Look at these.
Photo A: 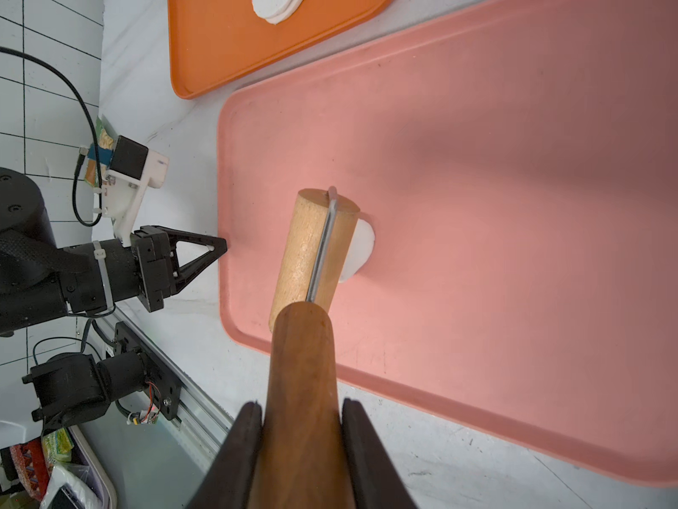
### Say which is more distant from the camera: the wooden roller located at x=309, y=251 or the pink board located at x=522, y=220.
The pink board

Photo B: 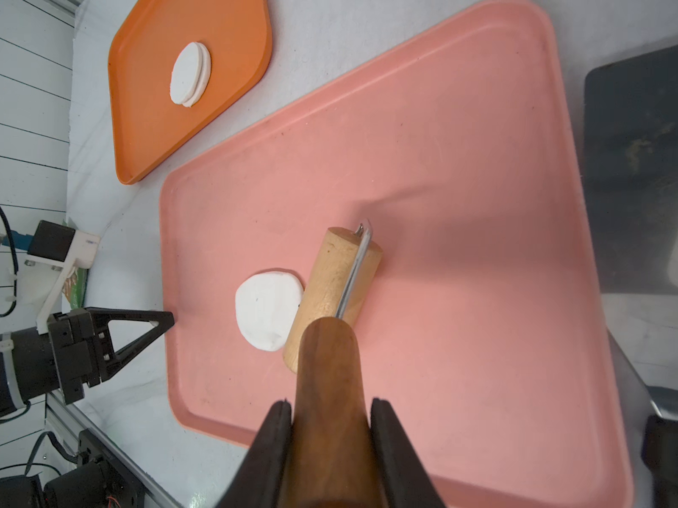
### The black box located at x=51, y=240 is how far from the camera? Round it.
10 inches

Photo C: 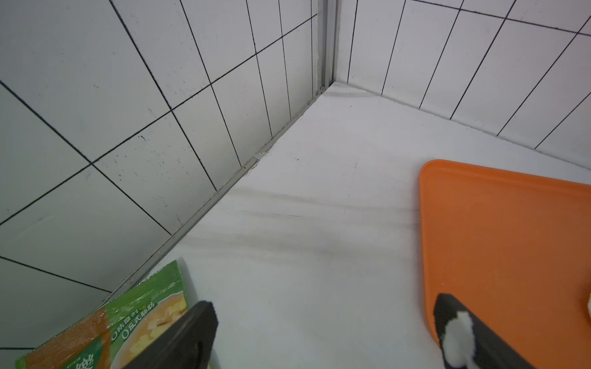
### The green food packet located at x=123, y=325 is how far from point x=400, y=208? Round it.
12 inches

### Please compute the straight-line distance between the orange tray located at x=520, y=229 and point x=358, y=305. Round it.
9 inches

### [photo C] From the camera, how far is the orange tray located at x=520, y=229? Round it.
10 inches

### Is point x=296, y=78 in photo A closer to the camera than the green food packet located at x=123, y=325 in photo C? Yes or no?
No

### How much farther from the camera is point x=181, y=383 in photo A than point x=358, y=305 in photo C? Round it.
7 inches

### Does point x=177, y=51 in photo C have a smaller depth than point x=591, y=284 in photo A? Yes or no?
No

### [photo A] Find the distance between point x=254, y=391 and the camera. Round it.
13 inches

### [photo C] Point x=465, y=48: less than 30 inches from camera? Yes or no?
Yes

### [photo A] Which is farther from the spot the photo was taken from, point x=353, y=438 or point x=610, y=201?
Point x=610, y=201

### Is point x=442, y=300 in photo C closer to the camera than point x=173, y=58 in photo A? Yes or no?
Yes

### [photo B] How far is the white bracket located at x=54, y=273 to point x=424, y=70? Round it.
14 inches

